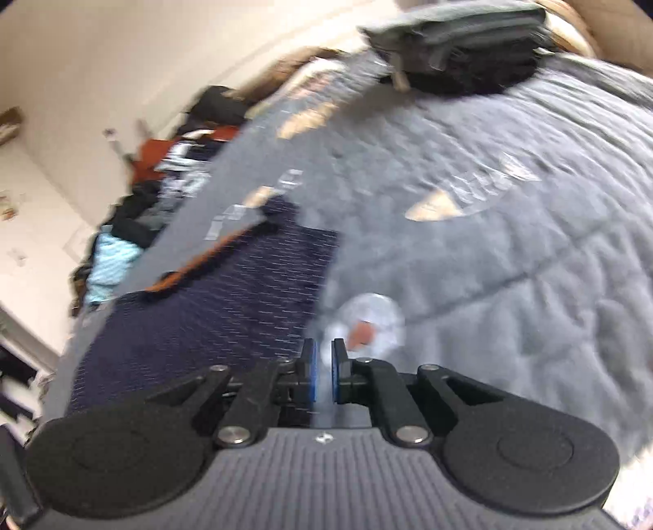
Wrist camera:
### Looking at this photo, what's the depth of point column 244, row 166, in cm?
76.0 cm

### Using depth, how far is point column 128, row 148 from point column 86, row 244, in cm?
90.4 cm

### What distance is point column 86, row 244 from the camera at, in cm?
194.8 cm

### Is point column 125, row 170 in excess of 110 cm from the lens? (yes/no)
yes

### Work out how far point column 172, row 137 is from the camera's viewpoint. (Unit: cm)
133.7 cm

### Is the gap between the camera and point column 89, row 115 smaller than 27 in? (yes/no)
no

